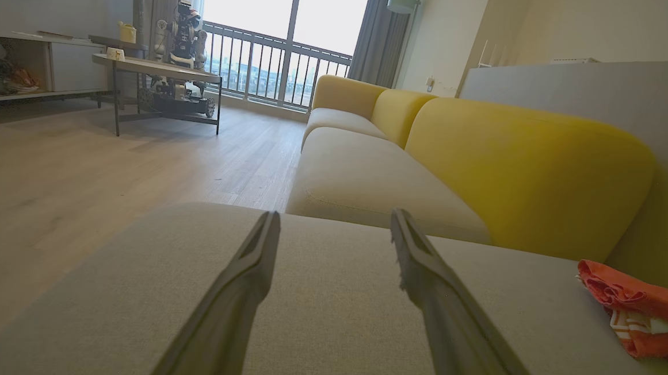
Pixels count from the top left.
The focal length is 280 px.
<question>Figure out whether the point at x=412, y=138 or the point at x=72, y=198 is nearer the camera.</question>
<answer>The point at x=72, y=198</answer>
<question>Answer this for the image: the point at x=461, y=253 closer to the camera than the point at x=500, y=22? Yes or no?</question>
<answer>Yes</answer>
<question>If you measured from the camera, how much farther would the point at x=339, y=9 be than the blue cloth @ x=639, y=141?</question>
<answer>Blue cloth not found</answer>
